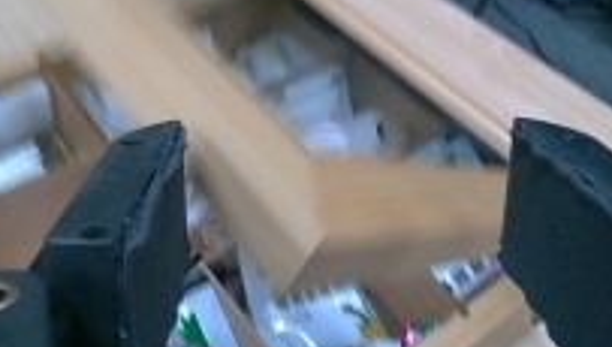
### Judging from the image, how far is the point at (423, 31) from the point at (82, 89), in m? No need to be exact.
Roughly 0.28 meters.

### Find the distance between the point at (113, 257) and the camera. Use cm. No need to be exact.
Roughly 7 centimeters.

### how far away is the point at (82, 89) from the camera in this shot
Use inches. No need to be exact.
Roughly 13 inches.

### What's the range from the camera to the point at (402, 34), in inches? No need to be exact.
Roughly 19 inches.

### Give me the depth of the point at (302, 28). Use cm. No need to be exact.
Roughly 37 centimeters.

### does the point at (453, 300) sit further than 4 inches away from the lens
Yes.

